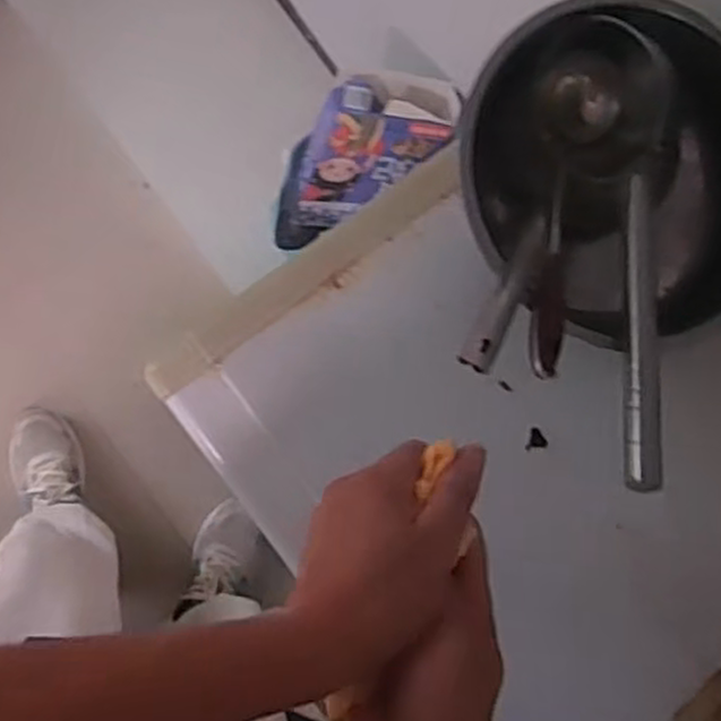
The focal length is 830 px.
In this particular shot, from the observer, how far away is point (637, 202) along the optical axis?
0.624 m

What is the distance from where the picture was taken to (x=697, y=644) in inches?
27.68

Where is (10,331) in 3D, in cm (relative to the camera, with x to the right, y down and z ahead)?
(-67.4, -5.8, 158.8)

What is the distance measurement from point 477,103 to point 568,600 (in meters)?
0.404

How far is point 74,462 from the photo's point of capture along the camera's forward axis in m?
1.425

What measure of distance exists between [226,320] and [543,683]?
1.281ft

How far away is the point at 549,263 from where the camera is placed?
1.934ft

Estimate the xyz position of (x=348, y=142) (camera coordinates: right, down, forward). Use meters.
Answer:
(-0.019, -0.311, 1.171)

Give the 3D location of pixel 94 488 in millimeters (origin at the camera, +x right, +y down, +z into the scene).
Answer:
(-510, 243, 1587)

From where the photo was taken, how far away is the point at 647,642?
691 mm

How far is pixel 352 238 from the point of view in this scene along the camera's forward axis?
26.18 inches

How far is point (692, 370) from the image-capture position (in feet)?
2.207

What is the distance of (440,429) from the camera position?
2.223 feet

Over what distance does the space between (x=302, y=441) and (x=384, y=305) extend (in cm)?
12.6

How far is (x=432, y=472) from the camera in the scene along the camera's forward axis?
470mm
